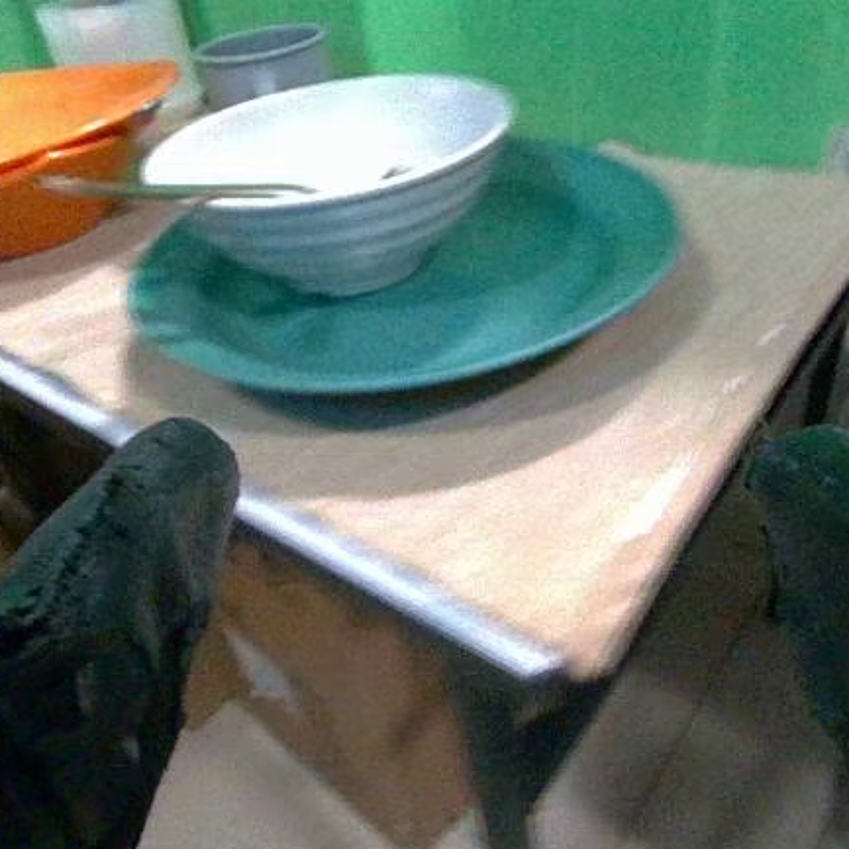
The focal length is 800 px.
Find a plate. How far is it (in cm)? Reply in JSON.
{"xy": [461, 271], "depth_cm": 34.7}
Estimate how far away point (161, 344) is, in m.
0.277
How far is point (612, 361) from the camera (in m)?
0.287
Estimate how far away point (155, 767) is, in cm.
7.3
